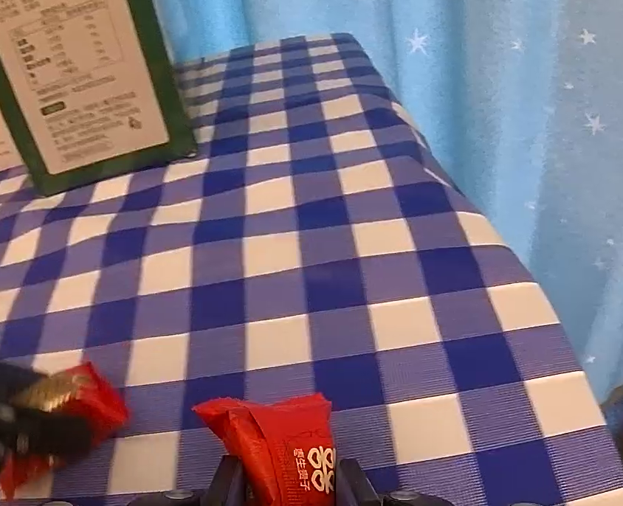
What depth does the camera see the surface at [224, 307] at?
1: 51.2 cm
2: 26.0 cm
2: 26.0 cm
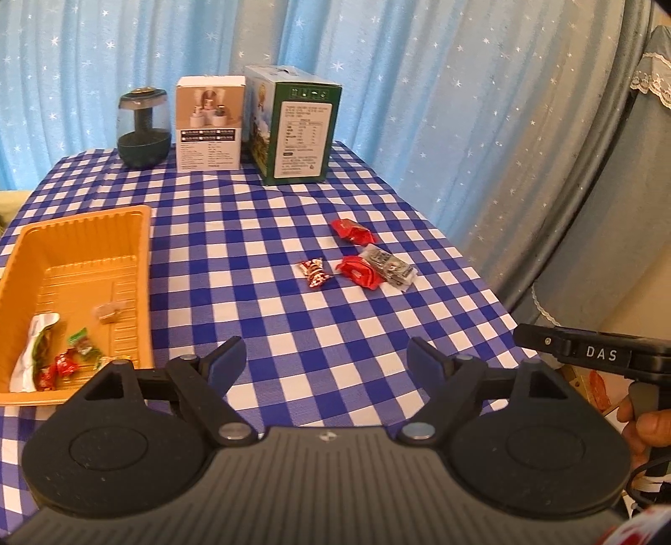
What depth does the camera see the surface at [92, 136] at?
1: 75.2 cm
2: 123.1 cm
1: 75.2 cm
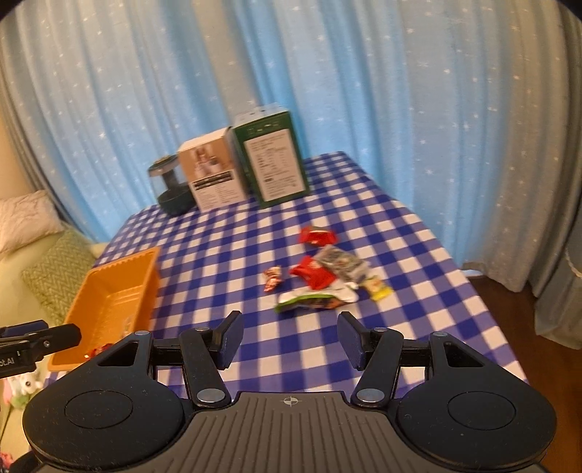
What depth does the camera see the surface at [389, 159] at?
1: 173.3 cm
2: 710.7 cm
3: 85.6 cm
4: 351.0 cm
3: 85.6 cm
